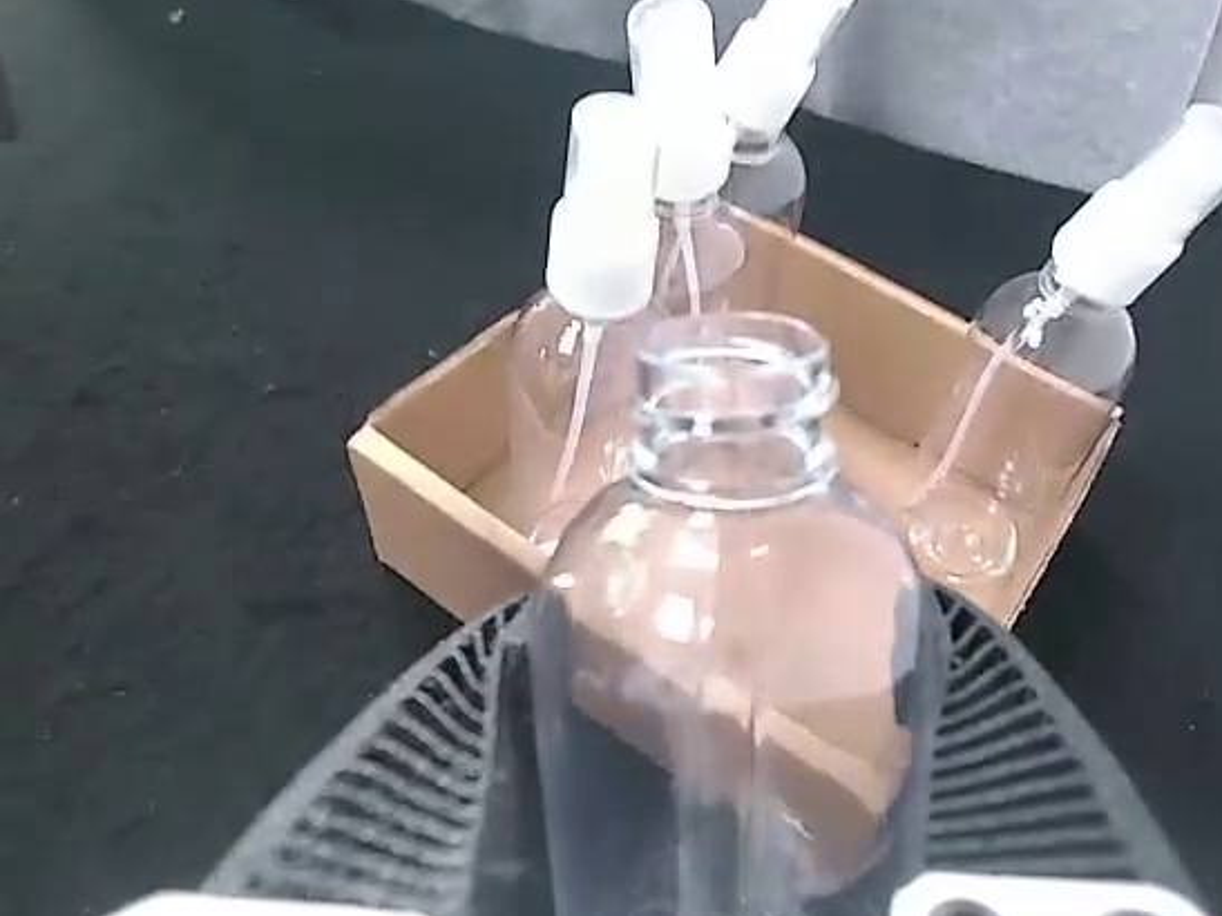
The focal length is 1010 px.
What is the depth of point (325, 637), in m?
0.27
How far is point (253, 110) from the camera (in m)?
0.41
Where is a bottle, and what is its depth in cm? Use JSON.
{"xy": [1060, 318], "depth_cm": 24.0}
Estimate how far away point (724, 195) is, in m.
0.27
